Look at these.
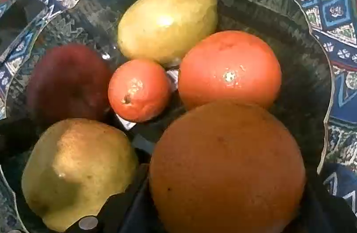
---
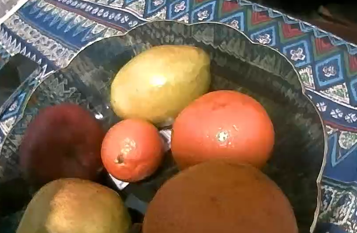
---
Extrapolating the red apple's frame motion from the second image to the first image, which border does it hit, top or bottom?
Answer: Top.
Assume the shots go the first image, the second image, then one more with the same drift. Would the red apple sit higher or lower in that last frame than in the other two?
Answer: Lower.
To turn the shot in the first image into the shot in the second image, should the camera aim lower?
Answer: No.
